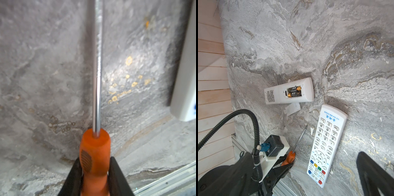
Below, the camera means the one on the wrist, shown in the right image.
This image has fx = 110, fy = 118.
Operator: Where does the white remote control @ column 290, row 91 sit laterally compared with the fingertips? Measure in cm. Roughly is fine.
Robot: 3 cm left
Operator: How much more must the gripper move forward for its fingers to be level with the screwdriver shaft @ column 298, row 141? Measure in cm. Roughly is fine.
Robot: ~15 cm
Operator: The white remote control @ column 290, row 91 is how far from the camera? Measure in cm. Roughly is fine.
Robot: ~26 cm
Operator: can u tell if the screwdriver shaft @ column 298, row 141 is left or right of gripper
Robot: left
